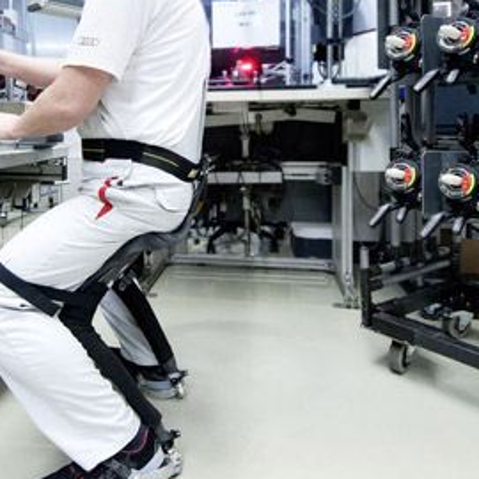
camera range to the white t-shirt:
4.9 feet
